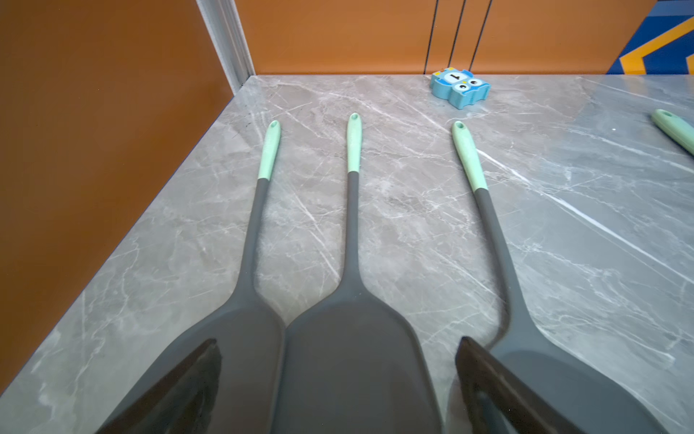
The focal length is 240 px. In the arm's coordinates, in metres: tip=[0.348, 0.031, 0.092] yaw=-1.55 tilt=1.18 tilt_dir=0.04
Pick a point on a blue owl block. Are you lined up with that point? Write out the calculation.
Blue owl block: at (459, 87)
Where the gripper would land if lowered vertically: (345, 376)
Error right in the picture: about 0.160 m
Error up in the picture: about 0.305 m
Picture right, in the arm's axes = (cos(yaw), sin(yaw)) = (cos(-1.55), sin(-1.55)) = (0.021, -1.000)
Picture up, in the arm's axes = (-sin(yaw), cos(yaw)) = (1.000, 0.021)
Move = error right * picture right + error up * picture up = 0.160 * (0.021, -1.000) + 0.305 * (1.000, 0.021) = (0.308, -0.154) m
New position = tip + move = (0.348, 0.031) + (0.308, -0.154) = (0.656, -0.123) m
Distance to move = sqrt(0.308^2 + (-0.154)^2) = 0.344 m
Lined up (within 0.02 m)? 0.344 >= 0.02, so no
